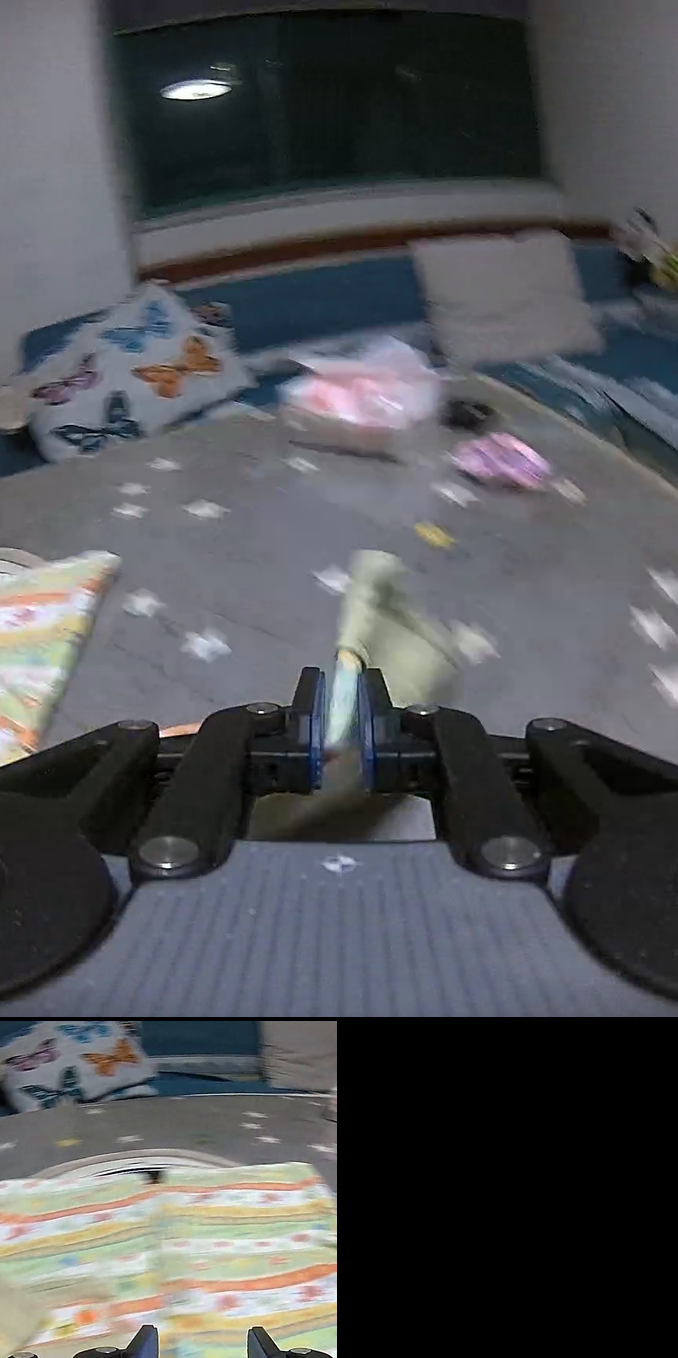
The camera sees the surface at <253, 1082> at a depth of 2.00 m.
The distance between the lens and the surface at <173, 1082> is 1.77 m.
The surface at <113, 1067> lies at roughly 1.51 m from the camera.
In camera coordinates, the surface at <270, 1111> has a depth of 0.59 m.
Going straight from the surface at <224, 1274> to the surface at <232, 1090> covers 1.64 m.
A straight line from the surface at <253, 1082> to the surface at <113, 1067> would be 0.85 m long.
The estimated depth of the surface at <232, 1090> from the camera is 1.80 m.
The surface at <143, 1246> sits 0.30 m from the camera.
